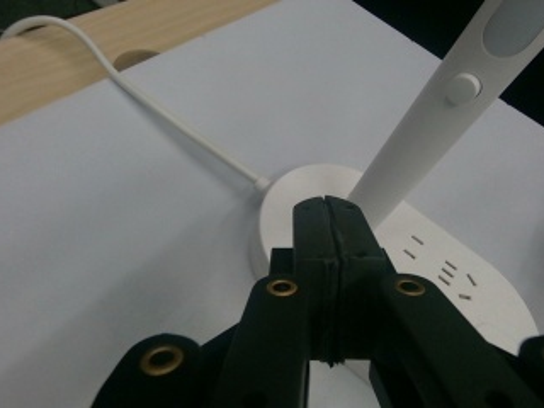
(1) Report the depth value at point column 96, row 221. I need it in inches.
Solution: I'd say 8.4 inches.
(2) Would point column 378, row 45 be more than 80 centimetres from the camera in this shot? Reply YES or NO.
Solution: NO
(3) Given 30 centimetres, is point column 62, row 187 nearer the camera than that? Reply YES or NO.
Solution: YES
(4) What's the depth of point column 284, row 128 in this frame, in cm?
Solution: I'd say 28.9 centimetres.
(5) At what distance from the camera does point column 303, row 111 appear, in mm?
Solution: It's roughly 304 millimetres from the lens.
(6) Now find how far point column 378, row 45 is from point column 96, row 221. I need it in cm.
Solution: That's roughly 32.9 centimetres.
